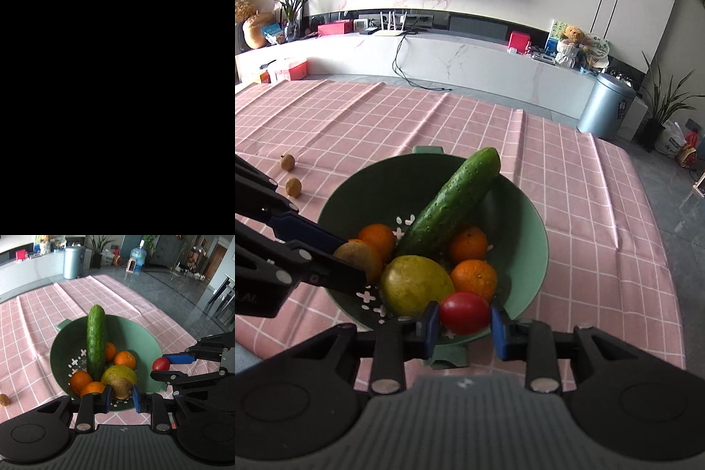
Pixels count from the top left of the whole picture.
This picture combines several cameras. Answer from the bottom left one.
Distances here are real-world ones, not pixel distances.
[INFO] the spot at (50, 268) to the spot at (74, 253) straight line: 35.7 cm
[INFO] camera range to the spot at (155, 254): 205.8 cm
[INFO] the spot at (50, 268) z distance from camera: 122.4 cm
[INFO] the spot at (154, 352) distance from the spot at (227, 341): 13.9 cm
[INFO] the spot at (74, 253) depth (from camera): 109.5 cm
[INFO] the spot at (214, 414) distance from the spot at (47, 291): 55.9 cm
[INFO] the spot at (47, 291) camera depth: 42.5 cm
